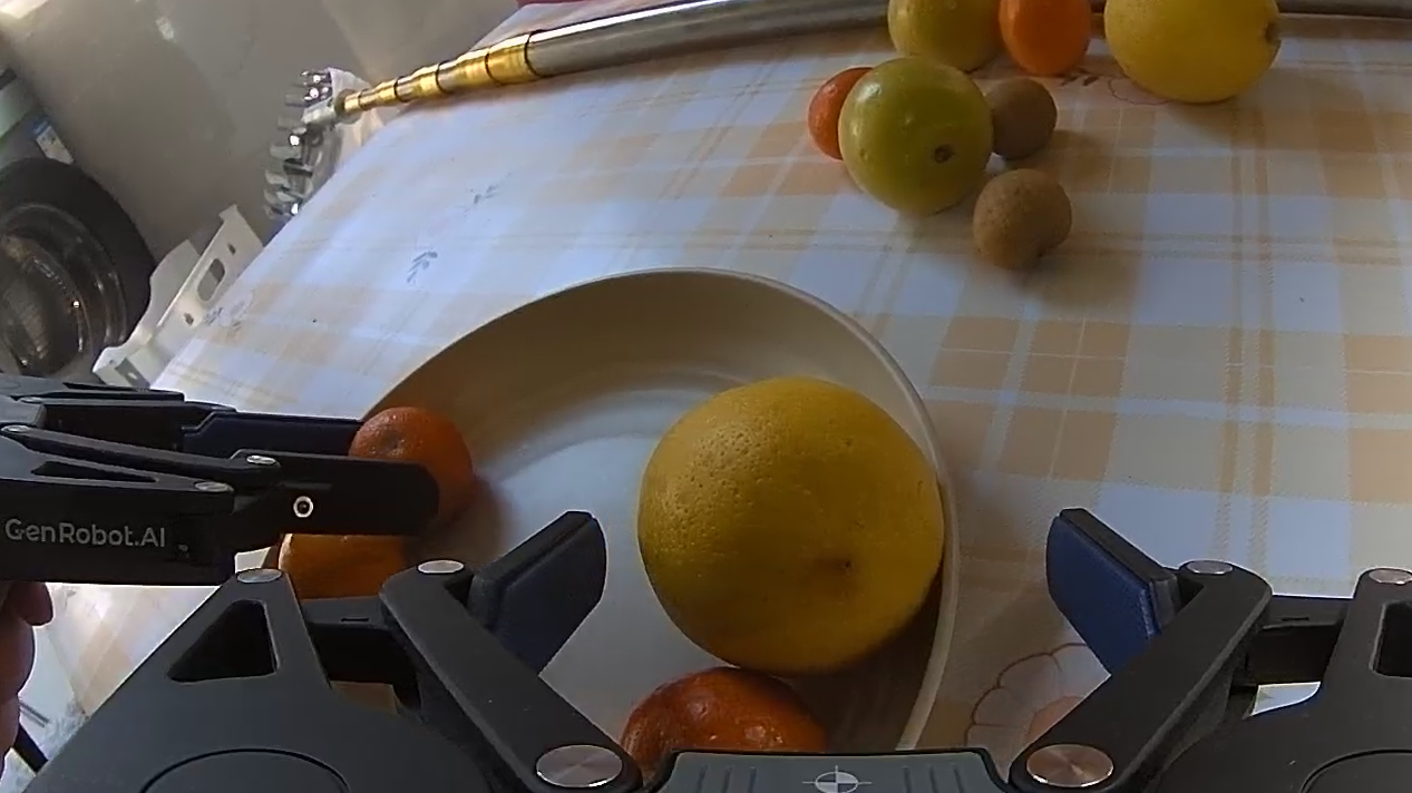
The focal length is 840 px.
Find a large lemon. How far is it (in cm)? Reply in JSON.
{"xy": [1189, 19], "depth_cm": 26.5}
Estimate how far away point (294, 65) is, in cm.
130.0
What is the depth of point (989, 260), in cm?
27.1
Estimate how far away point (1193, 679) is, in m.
0.066
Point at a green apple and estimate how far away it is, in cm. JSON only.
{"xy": [917, 129], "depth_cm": 27.3}
